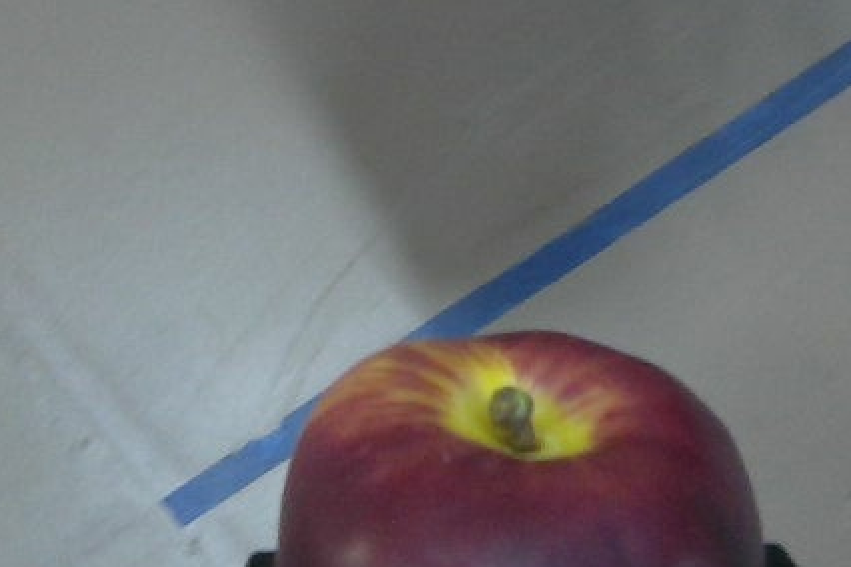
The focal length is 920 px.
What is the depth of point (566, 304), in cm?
23.6
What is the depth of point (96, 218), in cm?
21.8
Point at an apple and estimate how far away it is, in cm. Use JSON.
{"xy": [522, 546], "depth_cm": 11.3}
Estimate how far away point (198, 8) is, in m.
0.208
